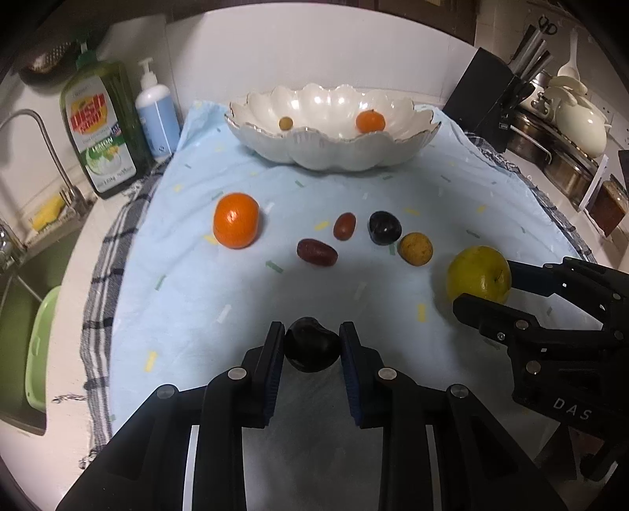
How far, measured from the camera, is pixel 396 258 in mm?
187

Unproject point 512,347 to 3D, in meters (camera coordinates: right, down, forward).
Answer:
(0.097, 0.039, 0.082)

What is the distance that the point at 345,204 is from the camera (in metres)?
0.228

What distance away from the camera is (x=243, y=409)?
0.208 feet

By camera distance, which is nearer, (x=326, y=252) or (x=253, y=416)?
(x=253, y=416)

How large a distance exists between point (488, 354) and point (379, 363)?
0.118 metres

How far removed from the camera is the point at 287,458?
0.101m

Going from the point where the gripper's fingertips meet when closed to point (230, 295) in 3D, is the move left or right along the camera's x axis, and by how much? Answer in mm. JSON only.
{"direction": "left", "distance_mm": 58}

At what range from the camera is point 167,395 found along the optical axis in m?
0.061

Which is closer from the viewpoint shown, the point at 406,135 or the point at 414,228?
the point at 414,228

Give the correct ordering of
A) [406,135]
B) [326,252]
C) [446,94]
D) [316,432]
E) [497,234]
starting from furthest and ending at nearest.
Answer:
[446,94] → [406,135] → [497,234] → [326,252] → [316,432]

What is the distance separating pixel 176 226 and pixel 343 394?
0.683 feet

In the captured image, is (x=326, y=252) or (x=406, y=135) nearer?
(x=326, y=252)

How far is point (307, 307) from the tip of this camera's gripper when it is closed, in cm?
3.2

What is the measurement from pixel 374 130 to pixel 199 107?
0.962 feet

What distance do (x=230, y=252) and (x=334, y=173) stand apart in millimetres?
151

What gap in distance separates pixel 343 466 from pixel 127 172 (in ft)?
1.395

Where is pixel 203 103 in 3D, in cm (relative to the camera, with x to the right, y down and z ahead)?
(-18.5, -27.8, 31.2)

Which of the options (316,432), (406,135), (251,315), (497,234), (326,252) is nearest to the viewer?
(316,432)

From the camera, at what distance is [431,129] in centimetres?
23.8

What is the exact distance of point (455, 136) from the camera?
14.76 inches

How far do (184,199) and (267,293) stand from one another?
163 millimetres

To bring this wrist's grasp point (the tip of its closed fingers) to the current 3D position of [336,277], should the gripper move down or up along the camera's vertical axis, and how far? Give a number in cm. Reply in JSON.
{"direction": "up", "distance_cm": 2.7}

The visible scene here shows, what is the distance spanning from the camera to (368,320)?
0.156 meters

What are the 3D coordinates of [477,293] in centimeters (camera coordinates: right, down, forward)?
(9.8, 1.5, 11.8)

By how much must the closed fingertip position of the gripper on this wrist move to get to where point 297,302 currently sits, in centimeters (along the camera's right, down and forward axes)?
(-1.0, -1.1, 3.4)

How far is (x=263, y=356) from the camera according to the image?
0.284 feet
